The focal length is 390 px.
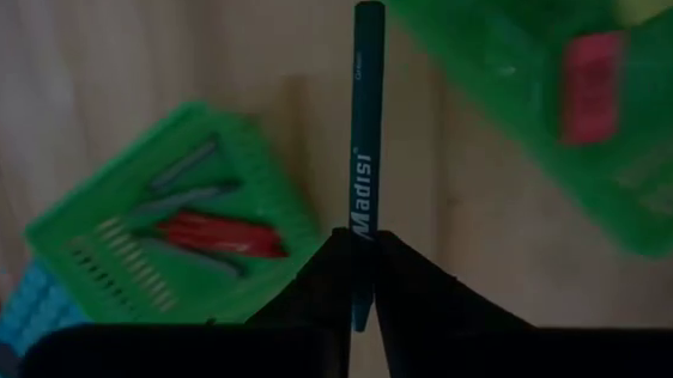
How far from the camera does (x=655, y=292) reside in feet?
0.70

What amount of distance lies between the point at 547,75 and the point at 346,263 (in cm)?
16.4

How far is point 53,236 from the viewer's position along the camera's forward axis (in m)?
0.23

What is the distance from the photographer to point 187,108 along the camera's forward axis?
0.17 m

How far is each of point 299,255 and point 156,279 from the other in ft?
0.36

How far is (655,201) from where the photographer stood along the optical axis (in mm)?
197

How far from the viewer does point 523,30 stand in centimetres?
18.5

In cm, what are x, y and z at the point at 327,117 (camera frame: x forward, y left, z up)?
(22.2, 0.5, 4.1)

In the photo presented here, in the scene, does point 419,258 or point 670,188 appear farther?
point 670,188

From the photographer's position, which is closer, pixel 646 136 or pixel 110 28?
pixel 646 136

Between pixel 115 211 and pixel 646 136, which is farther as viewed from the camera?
pixel 115 211

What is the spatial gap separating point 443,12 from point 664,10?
94 mm

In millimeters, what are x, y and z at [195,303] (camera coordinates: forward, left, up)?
(281, 103, -83)

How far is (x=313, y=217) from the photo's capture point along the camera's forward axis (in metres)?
0.24

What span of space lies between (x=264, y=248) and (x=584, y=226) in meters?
0.19

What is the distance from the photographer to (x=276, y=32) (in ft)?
0.70

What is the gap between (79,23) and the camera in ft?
0.78

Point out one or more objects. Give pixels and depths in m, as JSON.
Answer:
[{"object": "dark teal pen", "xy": [362, 135], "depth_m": 0.092}]
